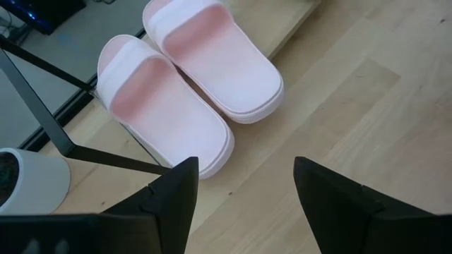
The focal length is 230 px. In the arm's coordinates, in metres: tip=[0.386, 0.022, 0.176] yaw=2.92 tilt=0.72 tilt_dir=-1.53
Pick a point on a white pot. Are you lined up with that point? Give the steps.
White pot: pixel (29, 179)
Going straight down, the gripper lands at: (270, 194)
Error right in the image ≈ -0.326 m
Error up in the image ≈ 0.020 m
Image right, in the arm's axes = (cos(yaw), sin(yaw)) = (cos(2.92), sin(2.92)) = (-0.976, 0.220)
Image up, in the arm's axes = (-sin(yaw), cos(yaw)) = (-0.220, -0.976)
Move = error right · image right + error up · image up = -0.326 · (-0.976, 0.220) + 0.020 · (-0.220, -0.976) = (0.314, -0.091) m
Goal = tip + move = (0.386, 0.022) + (0.314, -0.091) = (0.700, -0.069) m
Distance to move = √(0.314² + (-0.091)²) = 0.327 m
Lined up (within 0.02 m)? 0.327 ≥ 0.02, so no
